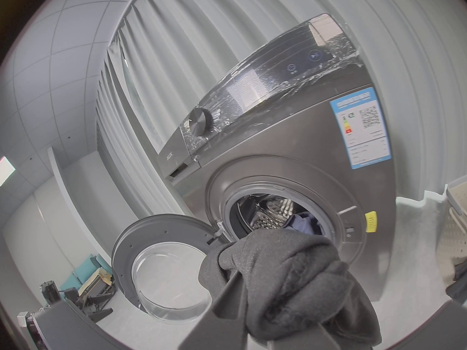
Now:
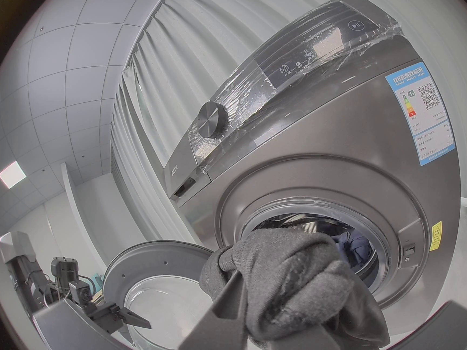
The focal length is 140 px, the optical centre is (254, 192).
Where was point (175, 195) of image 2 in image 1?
[171, 176]
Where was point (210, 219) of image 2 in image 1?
[201, 196]
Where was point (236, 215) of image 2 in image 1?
[221, 192]
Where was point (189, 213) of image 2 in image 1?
[180, 189]
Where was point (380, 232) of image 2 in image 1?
[324, 212]
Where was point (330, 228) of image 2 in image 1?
hidden
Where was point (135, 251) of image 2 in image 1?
[140, 225]
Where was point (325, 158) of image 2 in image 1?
[282, 157]
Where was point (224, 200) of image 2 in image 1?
[211, 181]
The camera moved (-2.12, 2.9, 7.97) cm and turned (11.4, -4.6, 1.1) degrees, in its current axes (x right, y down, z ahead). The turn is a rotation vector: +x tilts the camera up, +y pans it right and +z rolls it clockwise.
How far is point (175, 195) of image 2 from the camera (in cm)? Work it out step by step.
Same point in image 1: (171, 176)
Lens distortion: too large to triangulate
Estimated depth ≈ 35.7 cm
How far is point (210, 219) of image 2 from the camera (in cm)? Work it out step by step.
Same point in image 1: (201, 196)
Lens distortion: small
With the camera's turn undone = (201, 196) rotated by (-11.4, 4.6, -1.1) degrees = (213, 225)
Shift in y = 225 − 219 = 6 px, too small to triangulate
Estimated depth ≈ 32.9 cm
